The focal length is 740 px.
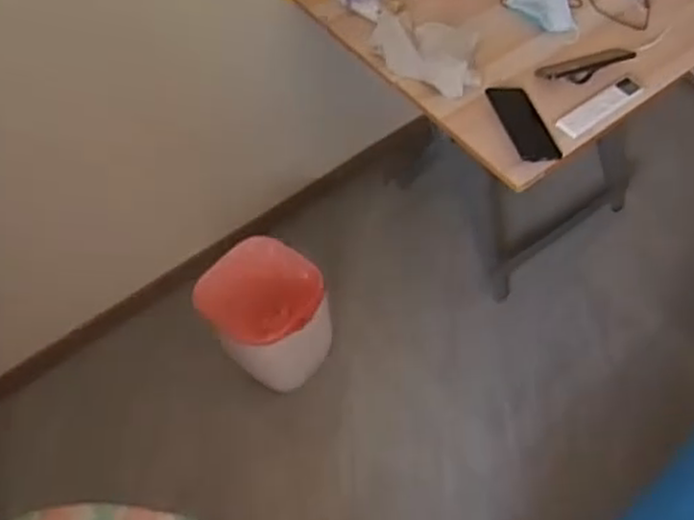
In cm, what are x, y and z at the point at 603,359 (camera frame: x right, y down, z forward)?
(56.6, 21.9, 154.3)

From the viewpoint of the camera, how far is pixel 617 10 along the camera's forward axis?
1.34m

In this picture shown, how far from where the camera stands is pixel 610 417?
1.51 m

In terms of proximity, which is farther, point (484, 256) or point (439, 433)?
point (484, 256)

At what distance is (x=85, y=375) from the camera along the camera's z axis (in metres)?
1.53

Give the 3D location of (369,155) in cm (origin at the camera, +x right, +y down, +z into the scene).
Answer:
(6.0, -22.7, 167.9)

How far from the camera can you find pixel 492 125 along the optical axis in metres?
1.20

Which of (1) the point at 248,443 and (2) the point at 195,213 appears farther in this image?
(2) the point at 195,213

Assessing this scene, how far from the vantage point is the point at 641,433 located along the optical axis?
1.47m

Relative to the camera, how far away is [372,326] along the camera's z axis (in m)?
1.61

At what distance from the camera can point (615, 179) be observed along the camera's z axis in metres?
1.75

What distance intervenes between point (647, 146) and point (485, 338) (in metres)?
0.69

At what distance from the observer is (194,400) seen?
150.4cm

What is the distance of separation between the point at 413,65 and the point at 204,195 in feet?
2.02

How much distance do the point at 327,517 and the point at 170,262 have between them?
0.64m

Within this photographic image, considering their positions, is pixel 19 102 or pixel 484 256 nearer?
pixel 19 102

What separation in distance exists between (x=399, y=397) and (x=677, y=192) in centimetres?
87.3

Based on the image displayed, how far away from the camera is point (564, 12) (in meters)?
1.32

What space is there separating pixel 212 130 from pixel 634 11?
0.88 m

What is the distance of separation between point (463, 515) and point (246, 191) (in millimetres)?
831

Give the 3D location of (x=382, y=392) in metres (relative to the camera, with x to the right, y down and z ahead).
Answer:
(0.081, 0.281, 1.549)
